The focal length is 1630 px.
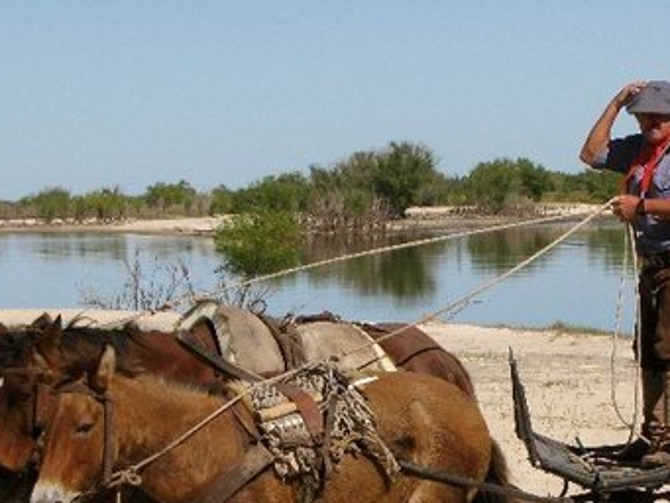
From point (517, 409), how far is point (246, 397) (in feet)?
4.73

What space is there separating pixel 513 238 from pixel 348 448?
72.5 m

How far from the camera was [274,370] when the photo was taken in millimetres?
8583

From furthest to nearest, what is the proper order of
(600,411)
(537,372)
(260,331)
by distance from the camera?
(537,372) > (600,411) > (260,331)

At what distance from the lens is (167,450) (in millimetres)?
7333

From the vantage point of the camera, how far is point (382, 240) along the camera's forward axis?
7575 centimetres

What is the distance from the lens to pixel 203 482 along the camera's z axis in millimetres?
7383

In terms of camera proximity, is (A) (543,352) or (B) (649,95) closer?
(B) (649,95)

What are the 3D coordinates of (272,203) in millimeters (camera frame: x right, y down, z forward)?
(-2375, -1816, 62323)

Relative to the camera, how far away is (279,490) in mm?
7493

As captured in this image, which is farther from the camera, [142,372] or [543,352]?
[543,352]

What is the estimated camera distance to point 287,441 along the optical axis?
7542 mm

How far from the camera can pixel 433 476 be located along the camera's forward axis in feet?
25.5

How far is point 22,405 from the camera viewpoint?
7357 millimetres

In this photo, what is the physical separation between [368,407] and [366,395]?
4.8 inches

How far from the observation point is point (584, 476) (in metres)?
8.14

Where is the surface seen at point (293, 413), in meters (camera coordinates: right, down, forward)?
(-0.19, 0.76, 7.67)

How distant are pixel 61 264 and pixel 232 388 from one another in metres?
61.2

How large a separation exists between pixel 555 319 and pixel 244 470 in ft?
110

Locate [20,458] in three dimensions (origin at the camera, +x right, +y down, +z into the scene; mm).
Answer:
(-1405, 929, 7354)

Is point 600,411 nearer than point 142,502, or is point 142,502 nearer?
point 142,502

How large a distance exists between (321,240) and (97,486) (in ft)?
226

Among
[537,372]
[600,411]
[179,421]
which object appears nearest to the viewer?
[179,421]
